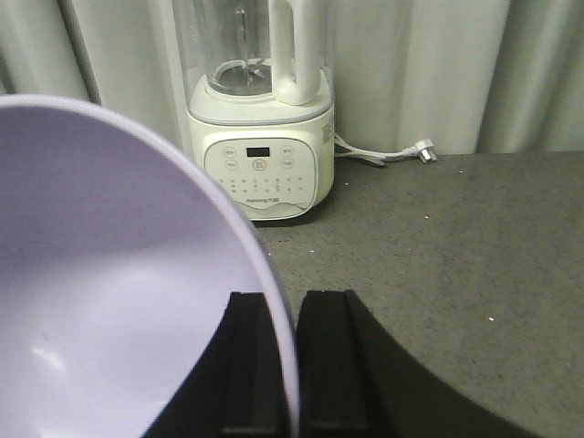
Of the spot at 234,133 and the spot at 145,26, the lower depth value goes to the spot at 234,133.
The spot at 327,410 sits 73 mm from the camera.
In the comparison between the spot at 399,399 and the spot at 505,390, the closer to the camera is the spot at 399,399.
A straight line from the spot at 399,399 to the spot at 417,105 would be 727 mm long.
The distance from the camera to the spot at 417,105 is 744 mm.
From where the picture was taken, the spot at 391,142 is about 778 mm away.
